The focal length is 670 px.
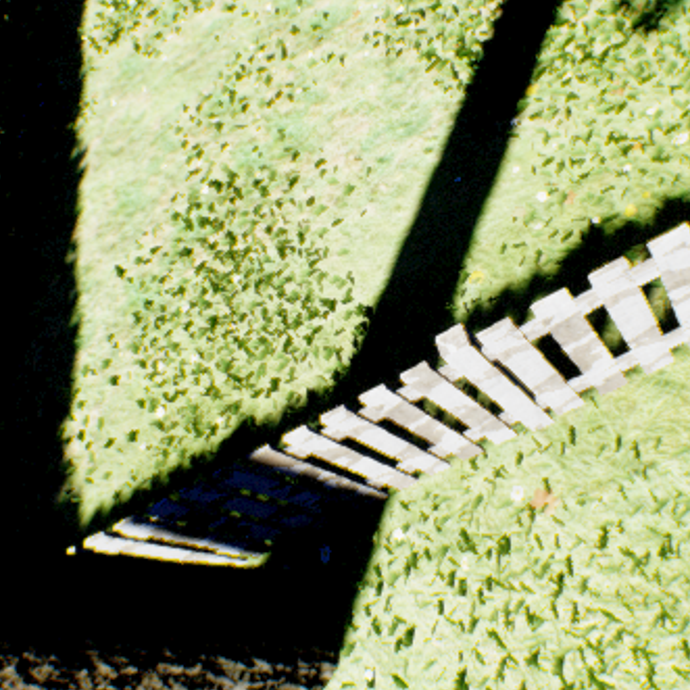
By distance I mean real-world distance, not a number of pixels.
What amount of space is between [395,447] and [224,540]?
1.37m

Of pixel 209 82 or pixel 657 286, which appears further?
pixel 209 82

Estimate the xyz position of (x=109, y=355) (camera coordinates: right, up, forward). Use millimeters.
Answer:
(-2293, -71, 6736)

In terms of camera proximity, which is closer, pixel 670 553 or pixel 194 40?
pixel 670 553

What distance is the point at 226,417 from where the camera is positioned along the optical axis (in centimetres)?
554

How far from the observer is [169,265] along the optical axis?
6756mm

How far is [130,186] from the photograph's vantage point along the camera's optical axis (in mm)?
7769

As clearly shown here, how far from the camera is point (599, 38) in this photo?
4849mm

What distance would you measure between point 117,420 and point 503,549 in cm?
385

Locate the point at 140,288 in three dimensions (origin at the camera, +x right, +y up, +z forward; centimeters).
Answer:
(-203, 60, 681)

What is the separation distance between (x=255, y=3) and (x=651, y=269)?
22.0ft

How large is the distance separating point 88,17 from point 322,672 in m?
10.3

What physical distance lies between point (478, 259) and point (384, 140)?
1.66 metres

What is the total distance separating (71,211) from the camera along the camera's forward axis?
8290 mm

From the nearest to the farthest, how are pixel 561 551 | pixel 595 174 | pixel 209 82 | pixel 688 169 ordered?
pixel 561 551 → pixel 688 169 → pixel 595 174 → pixel 209 82

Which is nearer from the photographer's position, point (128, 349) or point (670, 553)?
point (670, 553)

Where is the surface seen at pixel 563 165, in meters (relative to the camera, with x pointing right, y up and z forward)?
(1.58, 1.30, 4.61)

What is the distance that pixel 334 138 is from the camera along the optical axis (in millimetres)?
6109

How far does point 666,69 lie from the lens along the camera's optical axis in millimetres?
4366

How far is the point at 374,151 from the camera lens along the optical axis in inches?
226

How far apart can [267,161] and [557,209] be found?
3134 millimetres

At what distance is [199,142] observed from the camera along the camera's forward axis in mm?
7335

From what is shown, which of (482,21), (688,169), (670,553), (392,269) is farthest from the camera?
(482,21)
